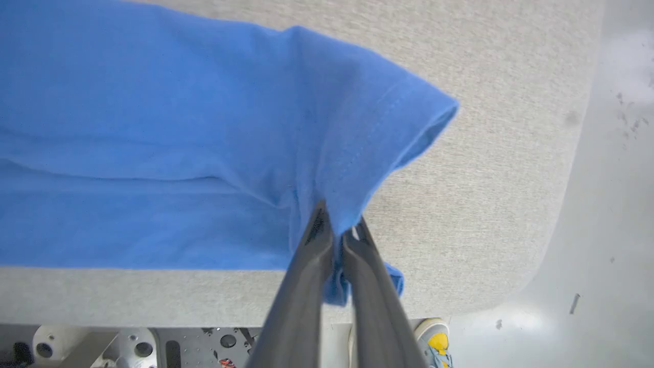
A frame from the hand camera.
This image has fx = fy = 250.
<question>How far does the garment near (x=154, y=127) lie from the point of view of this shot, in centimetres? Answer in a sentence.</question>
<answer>It's about 13.2 centimetres away.</answer>
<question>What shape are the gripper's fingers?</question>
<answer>They are long and narrow, tapering toward the tips.</answer>
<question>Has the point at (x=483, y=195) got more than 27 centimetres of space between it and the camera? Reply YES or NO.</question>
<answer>NO.</answer>
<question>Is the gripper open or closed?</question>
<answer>Closed on the fabric</answer>
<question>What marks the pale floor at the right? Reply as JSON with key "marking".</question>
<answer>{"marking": "dark scuffs and specks"}</answer>
